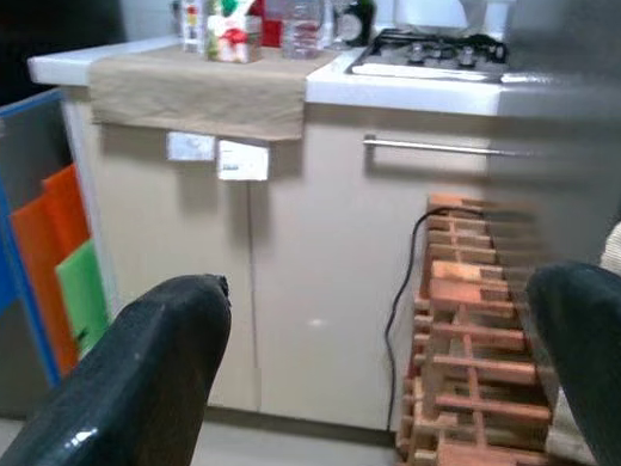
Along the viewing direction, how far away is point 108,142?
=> 0.781 meters
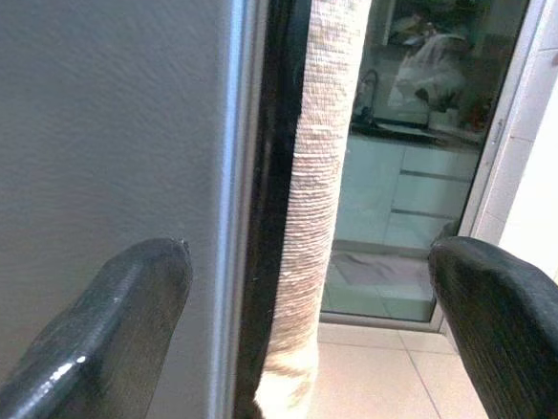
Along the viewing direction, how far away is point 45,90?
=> 0.124 meters
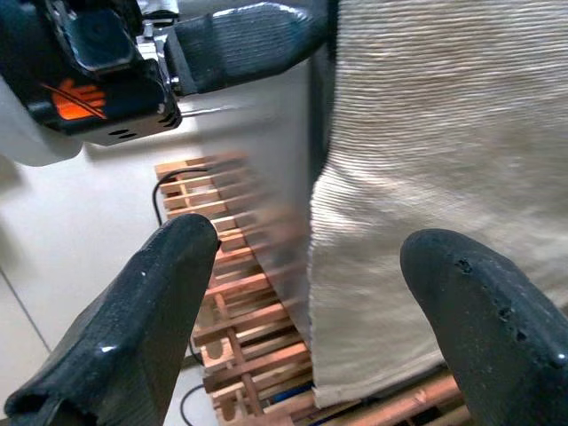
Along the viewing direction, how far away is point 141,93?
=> 0.103 meters
